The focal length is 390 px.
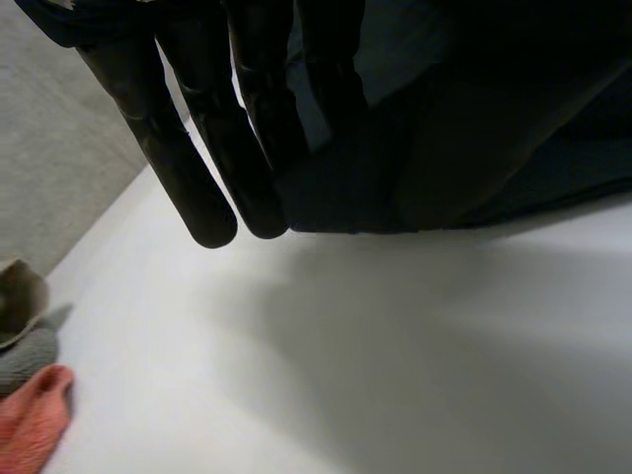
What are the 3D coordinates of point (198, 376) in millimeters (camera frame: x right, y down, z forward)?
(-53, 62, 174)

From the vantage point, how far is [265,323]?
0.572 ft

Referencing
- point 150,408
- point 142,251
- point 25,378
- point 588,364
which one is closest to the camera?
point 588,364

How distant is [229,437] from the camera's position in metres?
0.143

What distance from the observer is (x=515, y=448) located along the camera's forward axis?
103 mm

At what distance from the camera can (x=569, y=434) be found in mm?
100

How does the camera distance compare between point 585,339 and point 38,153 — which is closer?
point 585,339

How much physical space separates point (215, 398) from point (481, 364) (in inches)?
4.13

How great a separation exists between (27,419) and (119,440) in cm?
7.1

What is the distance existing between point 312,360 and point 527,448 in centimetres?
7.5

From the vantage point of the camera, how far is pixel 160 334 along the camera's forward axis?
0.711ft

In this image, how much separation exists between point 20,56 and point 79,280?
0.349 m

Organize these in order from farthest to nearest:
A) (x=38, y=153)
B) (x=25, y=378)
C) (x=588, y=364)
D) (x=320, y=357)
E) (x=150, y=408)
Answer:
(x=38, y=153) → (x=25, y=378) → (x=150, y=408) → (x=320, y=357) → (x=588, y=364)

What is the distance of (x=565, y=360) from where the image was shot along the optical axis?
0.111 meters

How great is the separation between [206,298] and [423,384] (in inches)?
5.17

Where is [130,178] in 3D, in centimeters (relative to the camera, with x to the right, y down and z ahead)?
(-29.0, -9.7, 60.2)

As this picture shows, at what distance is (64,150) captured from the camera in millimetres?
542

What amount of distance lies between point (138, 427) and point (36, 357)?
0.139 m

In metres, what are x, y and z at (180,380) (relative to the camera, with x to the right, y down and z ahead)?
(-0.064, 0.066, 0.180)

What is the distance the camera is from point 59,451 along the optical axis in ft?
0.637

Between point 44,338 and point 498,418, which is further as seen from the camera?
point 44,338

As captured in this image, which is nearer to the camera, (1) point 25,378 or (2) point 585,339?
(2) point 585,339

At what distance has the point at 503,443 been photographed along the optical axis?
105mm
